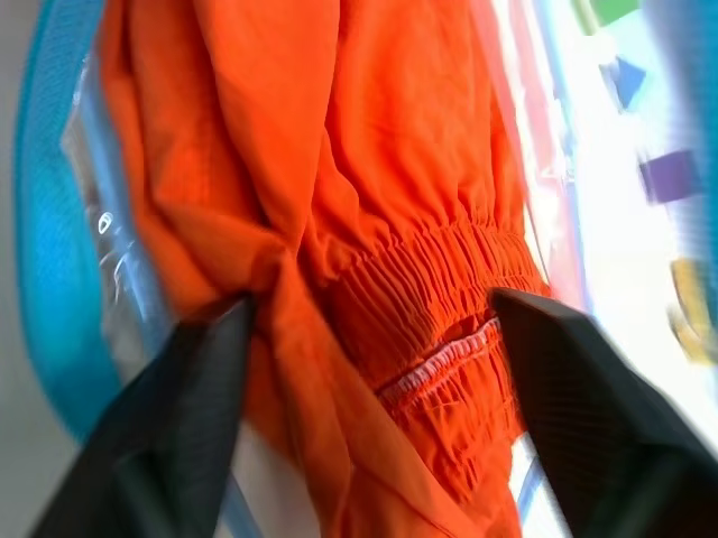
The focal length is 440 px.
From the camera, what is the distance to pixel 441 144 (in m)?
0.122

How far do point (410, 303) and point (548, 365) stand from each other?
3.6cm

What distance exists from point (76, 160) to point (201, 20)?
38mm

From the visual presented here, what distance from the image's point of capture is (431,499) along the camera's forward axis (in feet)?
0.318

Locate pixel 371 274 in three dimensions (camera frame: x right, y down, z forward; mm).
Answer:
(5, 1, 105)

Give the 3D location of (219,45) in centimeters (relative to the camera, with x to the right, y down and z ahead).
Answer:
(-2.6, -4.4, 8.7)

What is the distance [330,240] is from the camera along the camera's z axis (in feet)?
0.337

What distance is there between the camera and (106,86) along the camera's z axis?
9.1 centimetres

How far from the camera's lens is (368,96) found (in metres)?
0.112

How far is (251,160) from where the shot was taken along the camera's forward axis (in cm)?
9.0

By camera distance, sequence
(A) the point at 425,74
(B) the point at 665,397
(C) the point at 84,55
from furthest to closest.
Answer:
1. (A) the point at 425,74
2. (C) the point at 84,55
3. (B) the point at 665,397

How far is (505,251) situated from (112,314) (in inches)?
4.17

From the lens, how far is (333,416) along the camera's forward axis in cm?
9.1

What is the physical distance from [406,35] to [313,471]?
112mm

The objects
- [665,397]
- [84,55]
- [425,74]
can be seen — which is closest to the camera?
[665,397]

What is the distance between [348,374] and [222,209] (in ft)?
0.146

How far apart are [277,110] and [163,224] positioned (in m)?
0.033

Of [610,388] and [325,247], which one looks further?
[325,247]

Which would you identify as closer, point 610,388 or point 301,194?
point 610,388

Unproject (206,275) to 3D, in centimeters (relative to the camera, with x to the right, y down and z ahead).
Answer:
(-3.0, 0.1, 9.1)

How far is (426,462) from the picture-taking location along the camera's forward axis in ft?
0.337

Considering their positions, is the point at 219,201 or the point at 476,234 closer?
the point at 219,201

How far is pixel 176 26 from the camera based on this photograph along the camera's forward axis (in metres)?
0.092
